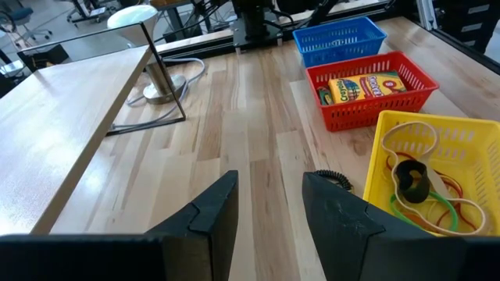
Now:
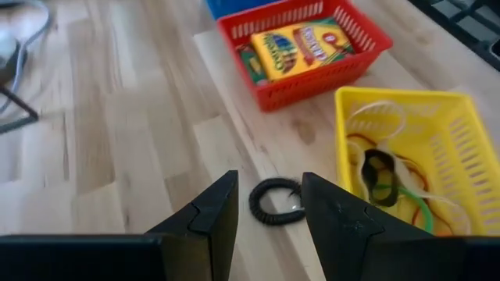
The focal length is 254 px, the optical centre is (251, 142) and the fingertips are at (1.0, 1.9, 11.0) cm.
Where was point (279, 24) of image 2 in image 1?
[352, 74]
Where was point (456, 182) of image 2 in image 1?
[486, 195]
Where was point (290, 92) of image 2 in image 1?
[349, 116]
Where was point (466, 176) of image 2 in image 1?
[495, 192]
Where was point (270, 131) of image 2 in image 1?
[331, 143]
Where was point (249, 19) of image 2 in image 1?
[330, 71]
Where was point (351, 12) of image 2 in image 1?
[410, 66]
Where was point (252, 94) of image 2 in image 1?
[322, 117]
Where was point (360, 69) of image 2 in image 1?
[412, 105]
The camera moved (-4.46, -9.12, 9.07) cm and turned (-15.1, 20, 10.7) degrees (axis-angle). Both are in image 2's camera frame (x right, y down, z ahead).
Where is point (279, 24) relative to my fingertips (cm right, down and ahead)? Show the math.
In image 1: (352, 74)
Lens distortion: small
With the camera's turn undone = (352, 74) rotated by (15.1, -20, -10.7) degrees = (243, -9)
Parallax in x = 243 − 279 = -36 px
Pixels from centre = 243 − 251 = -8 px
Depth = (focal length × move right − pixels from centre × move ahead) / parallax = (254 × (-4.46) − (-8) × 9.07) / (-36) = (-1132.84 − (-72.56)) / (-36) = -1060.28 / (-36) = 29.5 cm
Right of the camera = (x − centre x) × depth / focal length = (279 − 251) × 29.5 / 254 = 3.3 cm
Down from the camera = (y − centre y) × depth / focal length = (24 − 142) × 29.5 / 254 = -13.7 cm
From the fingertips = (right, down, depth) − fingertips = (3.3, -13.7, 29.5) − (1.0, 1.9, 11.0) = (2.3, -15.6, 18.5) cm
Would closing now pinch that exact spot? no
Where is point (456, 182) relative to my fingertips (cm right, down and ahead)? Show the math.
In image 1: (486, 195)
Lens distortion: small
With the camera's turn undone = (486, 195) rotated by (15.1, -20, -10.7) degrees = (357, 95)
Parallax in x = 357 − 456 = -99 px
Pixels from centre = 357 − 251 = 106 px
Depth = (focal length × move right − pixels from centre × move ahead) / parallax = (254 × (-4.46) − 106 × 9.07) / (-99) = (-1132.84 − 961.42) / (-99) = -2094.26 / (-99) = 21.2 cm
Right of the camera ≈ 17.4 cm
Down from the camera ≈ 3.4 cm
From the fingertips = (right, down, depth) − fingertips = (17.4, 3.4, 21.2) − (1.0, 1.9, 11.0) = (16.4, 1.5, 10.2) cm
Would closing now pinch that exact spot? no
